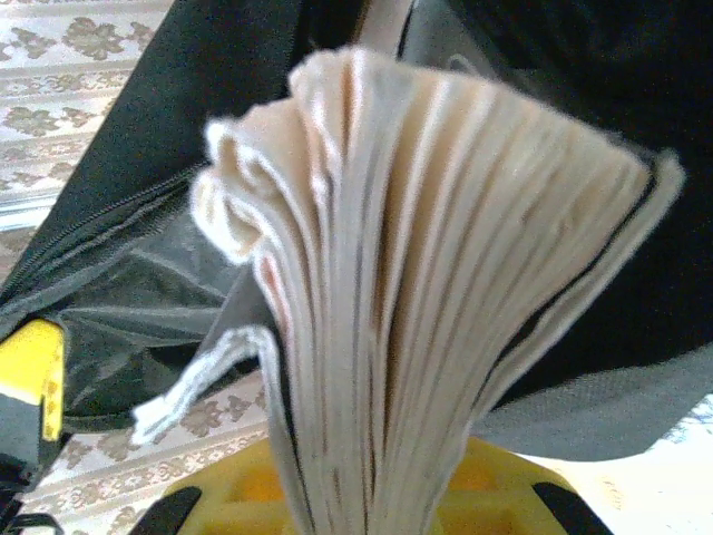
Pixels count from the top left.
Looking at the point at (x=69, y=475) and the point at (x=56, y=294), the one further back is the point at (x=69, y=475).
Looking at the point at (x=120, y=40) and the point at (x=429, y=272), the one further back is the point at (x=120, y=40).
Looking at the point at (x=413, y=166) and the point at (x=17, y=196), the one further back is the point at (x=17, y=196).
